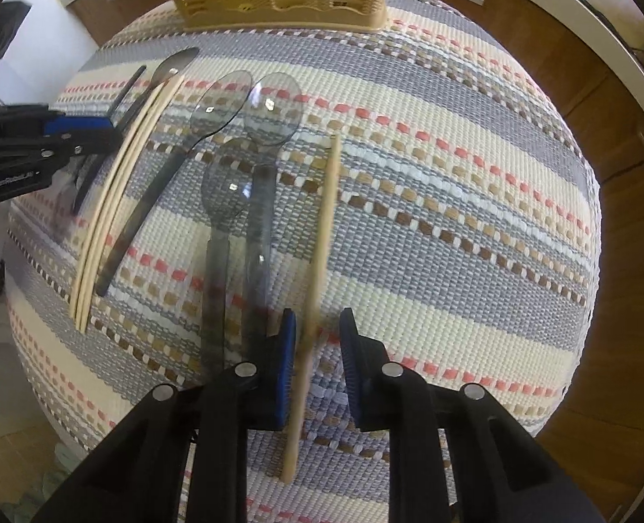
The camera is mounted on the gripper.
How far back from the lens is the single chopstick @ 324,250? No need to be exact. ~13 centimetres
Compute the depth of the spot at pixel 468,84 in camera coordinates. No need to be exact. ~15 centimetres
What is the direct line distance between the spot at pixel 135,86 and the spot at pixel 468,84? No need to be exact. ~27 centimetres
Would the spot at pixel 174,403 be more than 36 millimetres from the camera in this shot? Yes
